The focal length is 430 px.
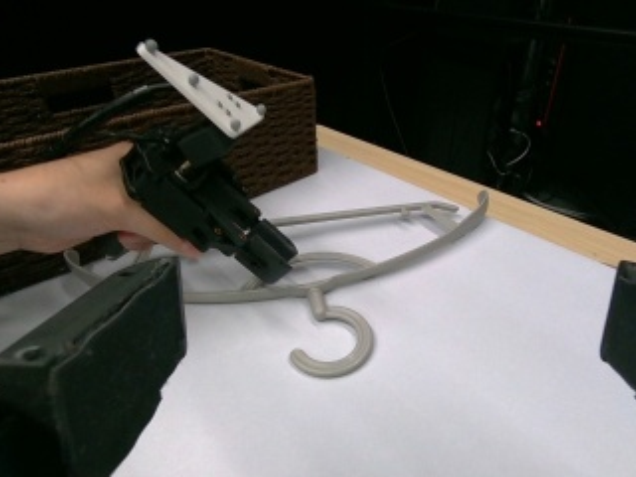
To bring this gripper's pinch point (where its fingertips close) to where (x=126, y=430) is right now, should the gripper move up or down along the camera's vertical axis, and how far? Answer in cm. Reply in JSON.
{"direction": "down", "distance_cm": 2.6}

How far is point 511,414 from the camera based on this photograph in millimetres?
267

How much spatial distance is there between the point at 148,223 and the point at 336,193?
10.09 inches

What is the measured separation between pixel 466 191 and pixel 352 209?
0.595ft

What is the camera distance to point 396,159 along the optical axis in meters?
0.64

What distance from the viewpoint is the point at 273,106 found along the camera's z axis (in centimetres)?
48.9

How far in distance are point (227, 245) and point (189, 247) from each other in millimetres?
29

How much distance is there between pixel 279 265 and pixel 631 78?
4.536 ft

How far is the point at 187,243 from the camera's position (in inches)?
12.57

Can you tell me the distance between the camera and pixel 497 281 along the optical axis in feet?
1.22

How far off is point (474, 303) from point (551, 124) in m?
1.50

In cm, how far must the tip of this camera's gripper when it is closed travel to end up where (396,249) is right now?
31.6

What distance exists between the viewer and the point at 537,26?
0.96m

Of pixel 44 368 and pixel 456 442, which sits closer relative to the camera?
pixel 44 368

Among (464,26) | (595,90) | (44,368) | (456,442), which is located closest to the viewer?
(44,368)

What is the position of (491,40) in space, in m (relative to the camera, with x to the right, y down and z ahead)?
(0.533, -0.606, 1.281)

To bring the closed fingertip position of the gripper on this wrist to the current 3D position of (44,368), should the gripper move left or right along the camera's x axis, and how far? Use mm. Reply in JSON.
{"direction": "left", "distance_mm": 52}

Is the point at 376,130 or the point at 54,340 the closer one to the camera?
the point at 54,340

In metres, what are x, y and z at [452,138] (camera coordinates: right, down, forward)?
(0.481, -0.359, 1.514)

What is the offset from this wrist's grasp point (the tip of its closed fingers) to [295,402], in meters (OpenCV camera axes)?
(-0.032, 0.102, 0.176)

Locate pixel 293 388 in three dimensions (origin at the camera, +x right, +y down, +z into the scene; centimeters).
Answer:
(-1.6, 10.2, 29.7)

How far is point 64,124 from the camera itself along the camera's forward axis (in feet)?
1.94

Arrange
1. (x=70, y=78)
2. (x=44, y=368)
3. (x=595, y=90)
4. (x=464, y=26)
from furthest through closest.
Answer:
(x=595, y=90) > (x=464, y=26) > (x=70, y=78) > (x=44, y=368)

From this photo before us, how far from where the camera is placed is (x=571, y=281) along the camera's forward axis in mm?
367

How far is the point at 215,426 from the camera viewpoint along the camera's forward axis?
277 millimetres

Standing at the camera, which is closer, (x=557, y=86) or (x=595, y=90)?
(x=595, y=90)
